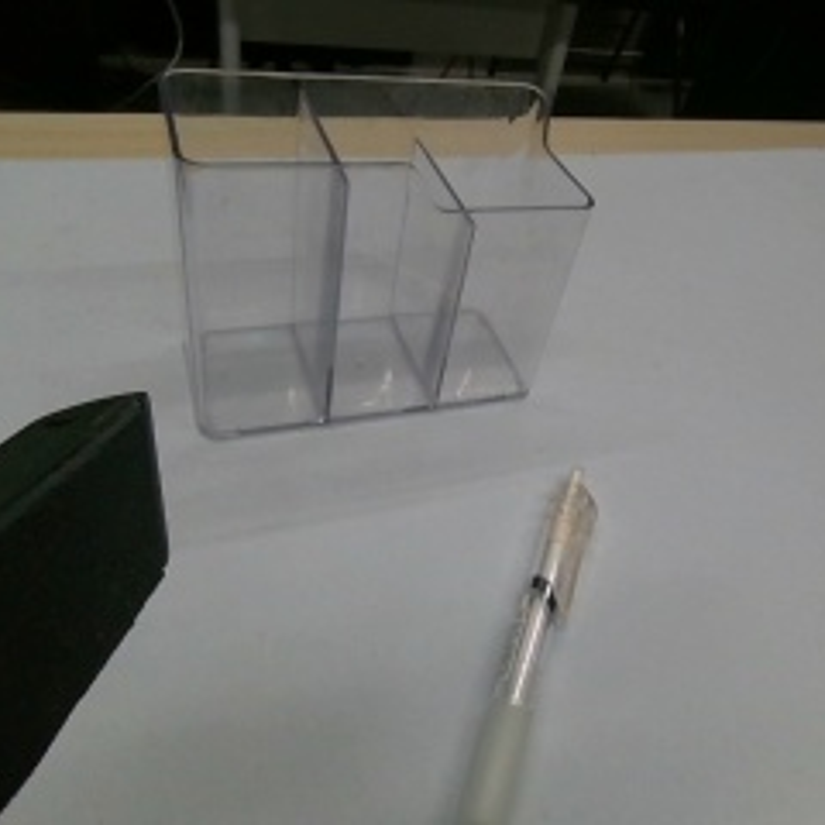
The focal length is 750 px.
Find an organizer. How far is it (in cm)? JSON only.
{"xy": [386, 207], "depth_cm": 22.6}
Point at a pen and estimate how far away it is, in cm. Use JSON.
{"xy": [517, 706], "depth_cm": 20.9}
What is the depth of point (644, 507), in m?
0.28
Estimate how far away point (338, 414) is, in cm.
27.2
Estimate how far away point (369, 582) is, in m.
0.23
